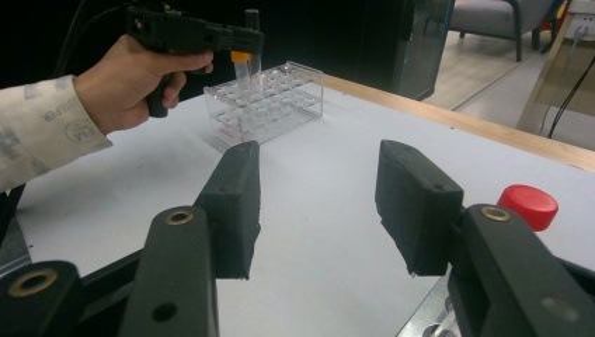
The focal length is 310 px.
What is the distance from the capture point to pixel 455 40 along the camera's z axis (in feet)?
11.498

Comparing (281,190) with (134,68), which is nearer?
(134,68)

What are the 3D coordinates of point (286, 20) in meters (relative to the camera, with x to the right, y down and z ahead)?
(-0.047, -0.678, 1.393)

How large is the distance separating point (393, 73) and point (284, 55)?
565 millimetres

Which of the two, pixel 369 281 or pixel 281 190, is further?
pixel 281 190

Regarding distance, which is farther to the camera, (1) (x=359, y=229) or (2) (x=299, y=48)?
(2) (x=299, y=48)

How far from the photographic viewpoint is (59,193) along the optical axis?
354 mm

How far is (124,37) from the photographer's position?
295 mm

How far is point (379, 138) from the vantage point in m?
0.436

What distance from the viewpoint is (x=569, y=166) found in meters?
0.367

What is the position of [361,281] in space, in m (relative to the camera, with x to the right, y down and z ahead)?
(0.053, 0.093, 0.251)

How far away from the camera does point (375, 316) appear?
0.227 metres

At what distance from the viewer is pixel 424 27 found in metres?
1.594

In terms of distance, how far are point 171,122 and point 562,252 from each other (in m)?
0.512

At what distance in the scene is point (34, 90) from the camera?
27.2 cm

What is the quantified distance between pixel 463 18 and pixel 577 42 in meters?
2.090

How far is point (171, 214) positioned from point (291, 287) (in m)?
0.200

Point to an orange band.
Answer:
(240, 56)
